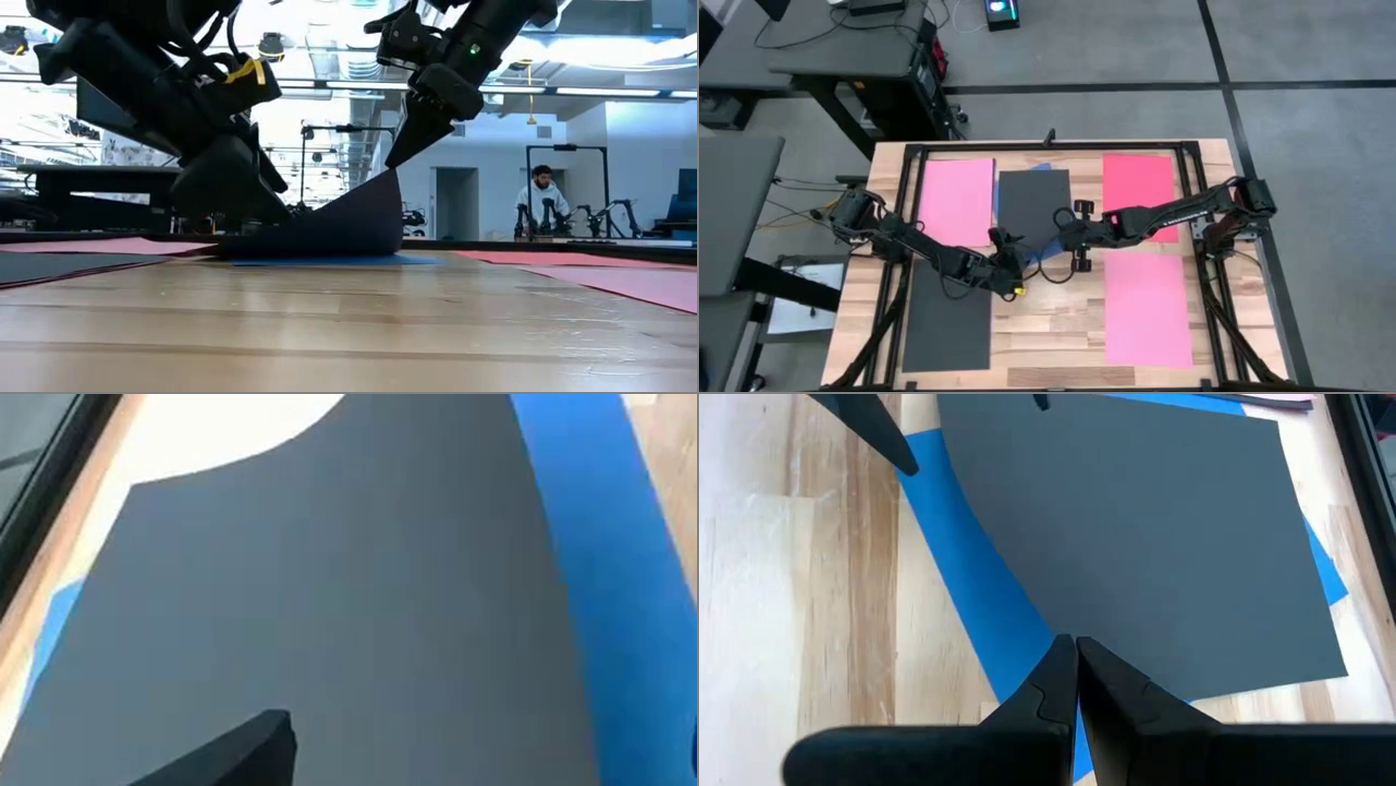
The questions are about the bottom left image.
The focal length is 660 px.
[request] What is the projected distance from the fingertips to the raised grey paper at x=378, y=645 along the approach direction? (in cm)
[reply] 9.9 centimetres
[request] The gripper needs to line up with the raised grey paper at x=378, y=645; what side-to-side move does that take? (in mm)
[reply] 31 millimetres left
